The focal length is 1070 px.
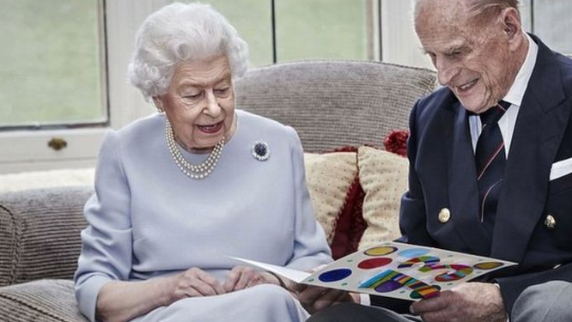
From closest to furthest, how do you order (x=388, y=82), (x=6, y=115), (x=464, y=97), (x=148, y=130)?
(x=464, y=97) < (x=148, y=130) < (x=388, y=82) < (x=6, y=115)

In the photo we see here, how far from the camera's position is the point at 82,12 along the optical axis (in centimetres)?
352

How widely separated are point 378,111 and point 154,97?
700mm

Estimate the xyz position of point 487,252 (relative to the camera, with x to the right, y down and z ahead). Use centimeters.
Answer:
(37, 17, 196)

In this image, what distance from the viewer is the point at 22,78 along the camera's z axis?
11.5ft

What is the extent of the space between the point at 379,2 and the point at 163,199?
160cm

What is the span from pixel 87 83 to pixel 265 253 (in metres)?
1.51

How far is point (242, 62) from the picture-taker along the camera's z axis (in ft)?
7.48

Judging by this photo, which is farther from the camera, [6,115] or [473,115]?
[6,115]

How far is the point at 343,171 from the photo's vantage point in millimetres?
2616

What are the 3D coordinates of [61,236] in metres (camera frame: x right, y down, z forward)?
(-0.53, 0.18, 2.53)

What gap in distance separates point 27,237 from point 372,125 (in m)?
0.90

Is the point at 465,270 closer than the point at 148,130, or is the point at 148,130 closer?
the point at 465,270

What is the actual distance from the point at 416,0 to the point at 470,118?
252 mm

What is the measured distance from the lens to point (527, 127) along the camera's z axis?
6.31 ft

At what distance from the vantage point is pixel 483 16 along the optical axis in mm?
1941

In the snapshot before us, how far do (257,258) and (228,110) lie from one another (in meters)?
0.32

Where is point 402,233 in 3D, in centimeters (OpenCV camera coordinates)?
(24, 15, 217)

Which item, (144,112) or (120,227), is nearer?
(120,227)

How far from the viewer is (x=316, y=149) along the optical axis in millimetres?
2785

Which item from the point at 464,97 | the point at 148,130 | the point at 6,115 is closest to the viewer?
the point at 464,97

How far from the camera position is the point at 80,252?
8.48 ft

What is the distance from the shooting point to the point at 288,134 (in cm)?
236
